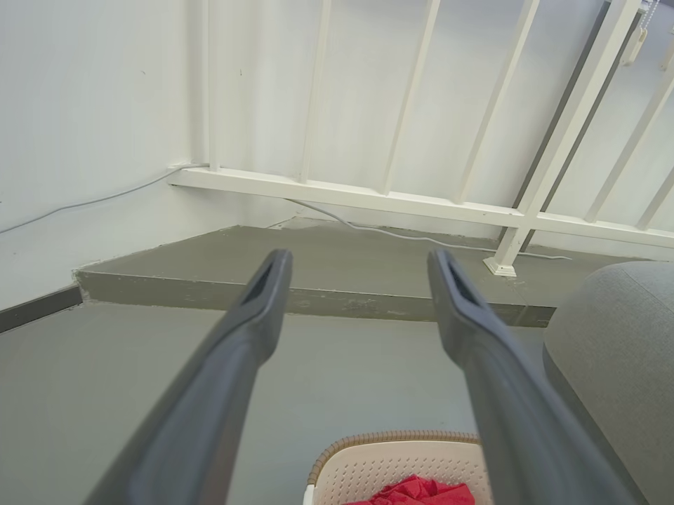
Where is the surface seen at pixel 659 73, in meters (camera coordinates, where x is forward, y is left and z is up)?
(0.822, -0.848, 0.469)

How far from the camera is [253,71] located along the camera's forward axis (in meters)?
0.733

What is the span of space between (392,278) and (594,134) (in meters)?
0.744

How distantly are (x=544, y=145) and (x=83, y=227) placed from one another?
1.189 meters

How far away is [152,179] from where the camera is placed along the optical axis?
2.241 ft

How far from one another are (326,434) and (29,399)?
462mm

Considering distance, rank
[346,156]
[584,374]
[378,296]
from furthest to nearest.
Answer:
[346,156], [378,296], [584,374]

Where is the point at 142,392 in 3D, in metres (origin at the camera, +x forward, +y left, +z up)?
(0.568, 0.318, -0.229)

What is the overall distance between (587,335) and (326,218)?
694 millimetres

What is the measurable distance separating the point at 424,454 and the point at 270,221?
705 mm

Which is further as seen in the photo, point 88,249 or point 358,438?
point 88,249

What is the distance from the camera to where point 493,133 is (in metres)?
0.987

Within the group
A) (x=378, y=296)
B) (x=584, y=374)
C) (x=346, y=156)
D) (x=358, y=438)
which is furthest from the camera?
(x=346, y=156)

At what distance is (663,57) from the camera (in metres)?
0.793

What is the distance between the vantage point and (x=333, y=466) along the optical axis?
1.328ft

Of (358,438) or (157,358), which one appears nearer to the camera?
(358,438)

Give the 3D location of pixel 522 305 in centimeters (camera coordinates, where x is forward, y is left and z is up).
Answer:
(83.2, -45.6, -13.0)

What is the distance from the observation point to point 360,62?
852 millimetres

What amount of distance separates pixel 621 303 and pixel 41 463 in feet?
2.892

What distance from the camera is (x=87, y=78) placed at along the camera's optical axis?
0.519 metres

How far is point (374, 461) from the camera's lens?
0.430m

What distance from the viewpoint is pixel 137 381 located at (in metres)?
0.581
